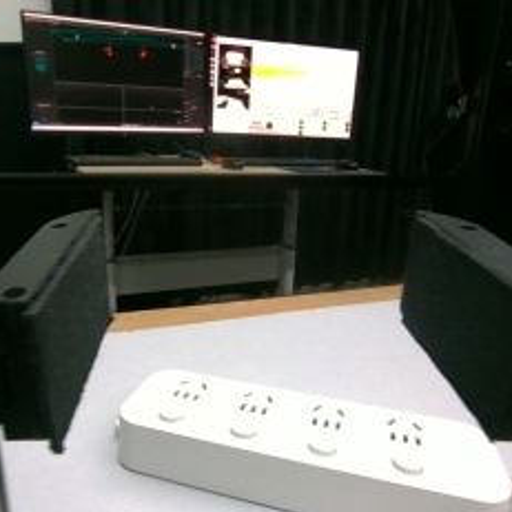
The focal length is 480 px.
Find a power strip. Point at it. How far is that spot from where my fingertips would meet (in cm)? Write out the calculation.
Where the fingertips would meet: pixel (264, 275), depth: about 11.2 cm
Power strip: pixel (369, 468), depth: about 23.6 cm
Ahead = object depth - fingertip depth = 23.6 - 11.2 = 12.4 cm
Right of the fingertips: about 6.3 cm
Down from the fingertips: about 9.8 cm
Straight-line distance = sqrt(ahead^2 + right^2 + down^2) = sqrt(12.4^2 + 6.3^2 + 9.8^2) = 17.0 cm
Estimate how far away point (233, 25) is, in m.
2.126
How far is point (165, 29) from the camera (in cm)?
166.3
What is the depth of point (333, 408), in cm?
28.8
